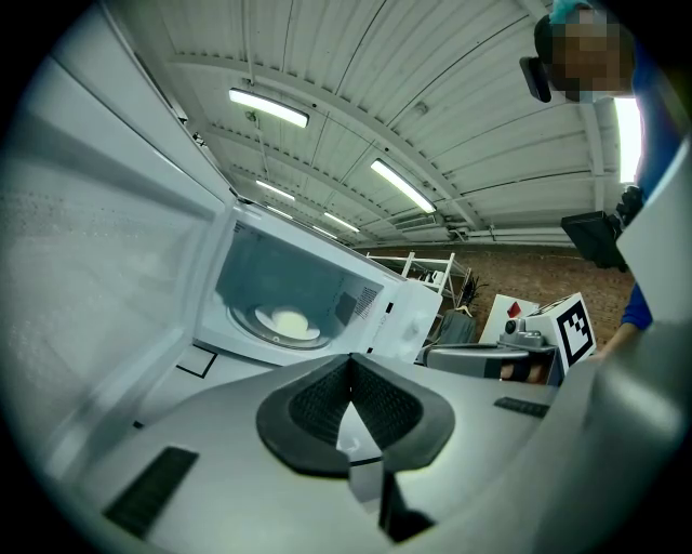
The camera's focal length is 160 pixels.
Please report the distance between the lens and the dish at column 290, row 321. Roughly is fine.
About 31 cm.
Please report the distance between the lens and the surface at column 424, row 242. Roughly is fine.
About 361 cm.
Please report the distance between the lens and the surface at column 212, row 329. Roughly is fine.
About 20 cm.
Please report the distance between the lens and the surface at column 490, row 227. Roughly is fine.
About 221 cm.
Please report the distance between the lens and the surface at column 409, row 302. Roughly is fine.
About 30 cm.
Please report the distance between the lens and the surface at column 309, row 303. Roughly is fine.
About 50 cm.
